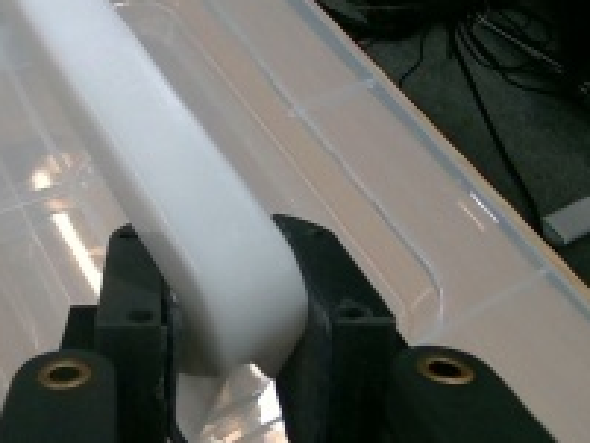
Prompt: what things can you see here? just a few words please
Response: white handle, clear plastic bin or lid, black gripper fingers, dark cables

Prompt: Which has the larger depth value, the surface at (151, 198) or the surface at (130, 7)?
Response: the surface at (130, 7)

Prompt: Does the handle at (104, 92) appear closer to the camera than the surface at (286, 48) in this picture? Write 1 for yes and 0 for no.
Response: 1

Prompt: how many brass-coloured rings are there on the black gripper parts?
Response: there are two brass-coloured rings.

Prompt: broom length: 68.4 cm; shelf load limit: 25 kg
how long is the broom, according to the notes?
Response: the broom is 68.4 cm long.

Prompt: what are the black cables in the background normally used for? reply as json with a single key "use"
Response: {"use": "carrying power or data between devices"}

